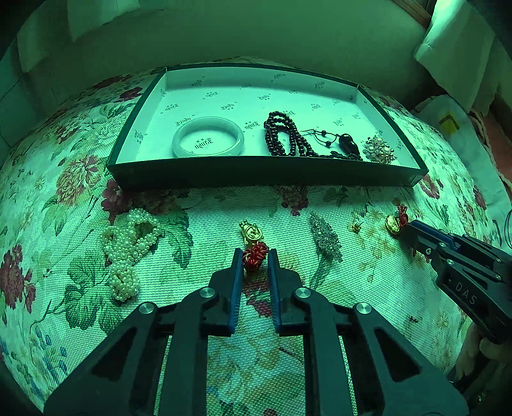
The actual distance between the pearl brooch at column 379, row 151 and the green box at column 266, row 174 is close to 15.7 centimetres.
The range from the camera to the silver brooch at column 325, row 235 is 13.8 centimetres.
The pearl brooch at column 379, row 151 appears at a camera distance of 19.9 centimetres.
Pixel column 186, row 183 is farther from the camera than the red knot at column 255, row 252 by 2.3 centimetres.
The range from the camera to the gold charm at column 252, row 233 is 13.4 centimetres.
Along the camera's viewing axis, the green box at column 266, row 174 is 15.0 centimetres out.
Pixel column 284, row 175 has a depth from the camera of 15.4 centimetres.
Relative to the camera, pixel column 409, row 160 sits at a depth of 19.8 centimetres.
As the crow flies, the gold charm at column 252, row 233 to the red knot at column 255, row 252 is 1.6 centimetres.
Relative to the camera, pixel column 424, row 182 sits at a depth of 21.2 centimetres.
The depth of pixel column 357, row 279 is 13.0 centimetres.
